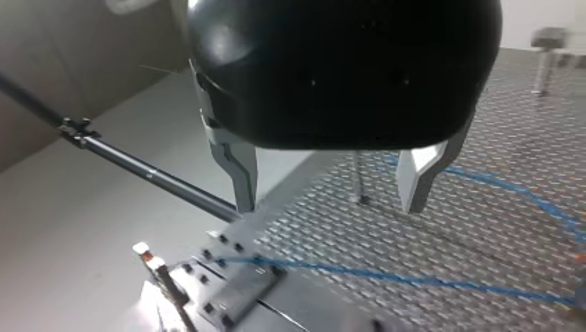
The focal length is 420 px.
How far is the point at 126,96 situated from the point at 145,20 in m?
0.466

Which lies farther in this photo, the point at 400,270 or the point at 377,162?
the point at 377,162

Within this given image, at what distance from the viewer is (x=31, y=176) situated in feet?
7.294

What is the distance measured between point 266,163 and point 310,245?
1.373 m

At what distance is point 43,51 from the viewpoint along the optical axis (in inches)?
84.96

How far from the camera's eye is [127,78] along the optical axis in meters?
2.539

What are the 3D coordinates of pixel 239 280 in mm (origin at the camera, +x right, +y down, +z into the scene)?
(-69, 126, 507)

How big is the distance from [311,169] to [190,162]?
1455mm

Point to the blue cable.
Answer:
(387, 278)

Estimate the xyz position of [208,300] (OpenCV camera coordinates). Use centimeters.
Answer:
(-10.3, 14.6, 48.9)

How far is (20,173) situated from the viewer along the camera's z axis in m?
2.260

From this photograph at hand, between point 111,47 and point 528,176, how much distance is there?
240.6 centimetres

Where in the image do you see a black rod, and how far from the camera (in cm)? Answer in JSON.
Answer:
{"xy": [138, 166], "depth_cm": 80.2}

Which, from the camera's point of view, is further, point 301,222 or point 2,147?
point 2,147

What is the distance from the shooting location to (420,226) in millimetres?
531

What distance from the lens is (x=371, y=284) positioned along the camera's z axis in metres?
0.476

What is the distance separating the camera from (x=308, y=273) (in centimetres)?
50.3

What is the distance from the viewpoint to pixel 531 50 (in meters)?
0.837

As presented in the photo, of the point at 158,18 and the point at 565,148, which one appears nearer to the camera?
the point at 565,148
